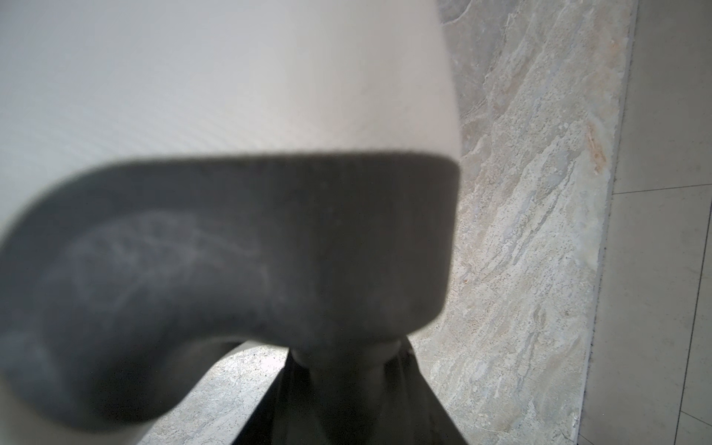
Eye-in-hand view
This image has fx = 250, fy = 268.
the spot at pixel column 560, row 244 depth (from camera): 11.7 in
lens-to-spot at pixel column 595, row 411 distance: 12.8 in
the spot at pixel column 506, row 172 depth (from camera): 11.1 in
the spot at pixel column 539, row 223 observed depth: 11.5 in
